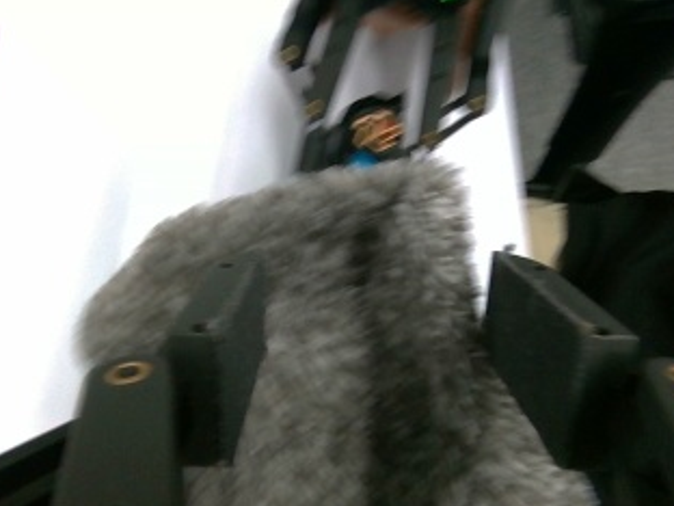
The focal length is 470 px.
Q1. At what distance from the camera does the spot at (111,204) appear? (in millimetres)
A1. approx. 222 mm

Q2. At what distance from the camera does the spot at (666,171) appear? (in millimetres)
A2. approx. 1096 mm

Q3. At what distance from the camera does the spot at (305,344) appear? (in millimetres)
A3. approx. 130 mm

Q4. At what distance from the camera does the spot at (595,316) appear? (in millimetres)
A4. approx. 72 mm

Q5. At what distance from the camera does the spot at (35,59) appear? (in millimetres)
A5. approx. 245 mm

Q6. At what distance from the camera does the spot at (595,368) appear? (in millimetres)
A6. approx. 68 mm

